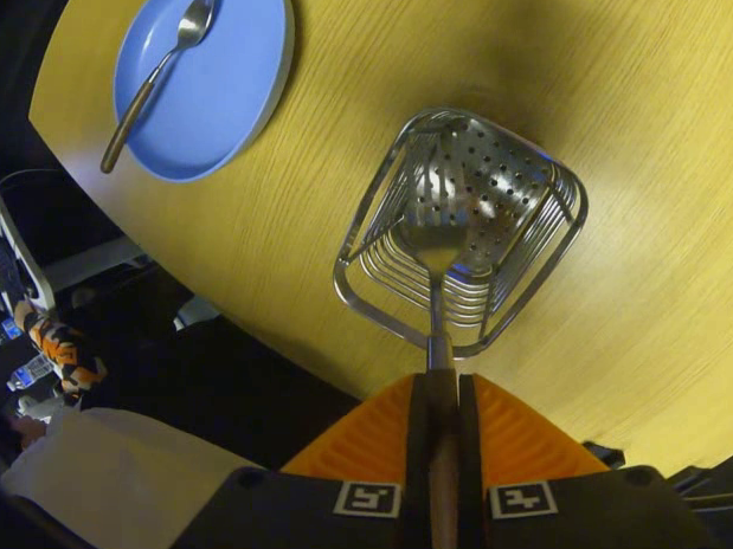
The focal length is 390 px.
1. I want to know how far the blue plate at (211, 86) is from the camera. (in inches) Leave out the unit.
10.3
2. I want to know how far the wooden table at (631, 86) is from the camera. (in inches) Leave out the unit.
6.4
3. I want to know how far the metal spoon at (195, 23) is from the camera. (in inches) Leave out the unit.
9.1
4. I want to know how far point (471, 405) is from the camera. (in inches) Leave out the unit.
4.7
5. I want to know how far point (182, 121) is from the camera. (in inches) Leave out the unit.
11.2
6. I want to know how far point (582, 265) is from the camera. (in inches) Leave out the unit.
8.7
